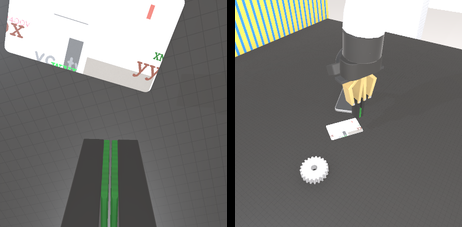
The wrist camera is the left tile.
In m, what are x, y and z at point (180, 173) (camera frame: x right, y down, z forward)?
(0.046, 0.041, 0.187)

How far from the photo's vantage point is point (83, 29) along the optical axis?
14.3 cm

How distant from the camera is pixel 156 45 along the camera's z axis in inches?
5.72

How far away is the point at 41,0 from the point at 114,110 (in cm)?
7.3

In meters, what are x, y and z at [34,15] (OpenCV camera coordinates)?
(-0.041, -0.052, 0.140)

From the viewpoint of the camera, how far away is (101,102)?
16.3cm

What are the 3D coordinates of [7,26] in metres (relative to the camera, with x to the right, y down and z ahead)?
(-0.057, -0.047, 0.143)

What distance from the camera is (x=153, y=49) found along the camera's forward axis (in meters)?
0.146

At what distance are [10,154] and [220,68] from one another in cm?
14.5

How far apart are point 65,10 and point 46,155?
96 millimetres

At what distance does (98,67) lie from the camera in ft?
0.499

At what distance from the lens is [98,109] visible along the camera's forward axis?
0.166m

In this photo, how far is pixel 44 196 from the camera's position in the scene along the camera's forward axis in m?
0.201

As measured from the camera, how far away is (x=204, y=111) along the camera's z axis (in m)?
0.164

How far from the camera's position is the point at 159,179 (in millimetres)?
190
